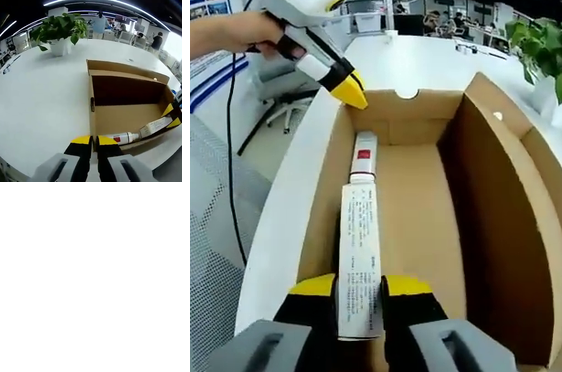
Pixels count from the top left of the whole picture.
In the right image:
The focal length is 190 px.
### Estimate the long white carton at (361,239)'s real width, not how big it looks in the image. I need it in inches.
The long white carton at (361,239): about 1.0 inches.

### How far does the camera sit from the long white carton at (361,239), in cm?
Approximately 12.7 centimetres.

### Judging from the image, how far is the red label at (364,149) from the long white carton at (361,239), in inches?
Best guess: 5.2 inches.

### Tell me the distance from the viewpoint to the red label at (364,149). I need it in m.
About 0.231 metres.

